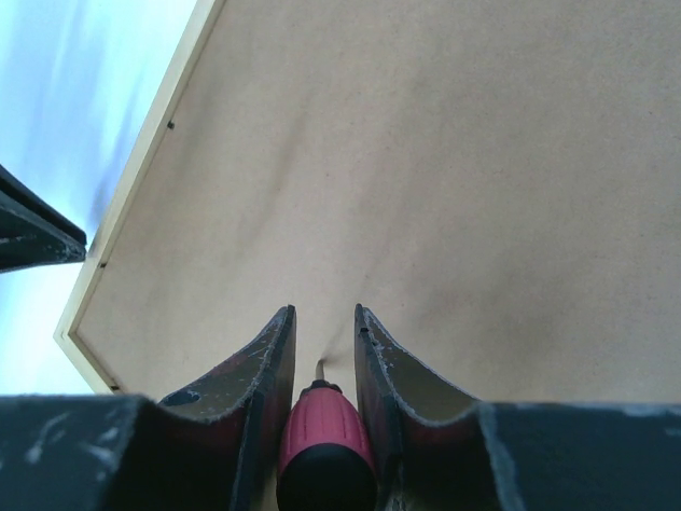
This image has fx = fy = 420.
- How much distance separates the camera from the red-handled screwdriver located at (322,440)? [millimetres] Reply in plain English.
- Measured from the camera, the red-handled screwdriver located at (322,440) is 95mm away.
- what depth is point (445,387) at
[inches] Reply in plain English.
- From the viewpoint of this photo, point (445,387) is 3.3in away.
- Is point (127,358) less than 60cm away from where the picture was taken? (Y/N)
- Y.
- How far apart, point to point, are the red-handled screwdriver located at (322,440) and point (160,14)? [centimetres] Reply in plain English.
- In the real scene, the red-handled screwdriver located at (322,440) and point (160,14) are separated by 33.2cm, point to point.
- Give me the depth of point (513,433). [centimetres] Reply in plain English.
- Seen from the camera, point (513,433) lies at a depth of 3.2cm.
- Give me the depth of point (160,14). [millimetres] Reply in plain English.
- From where the picture was taken, point (160,14) is about 309mm away.
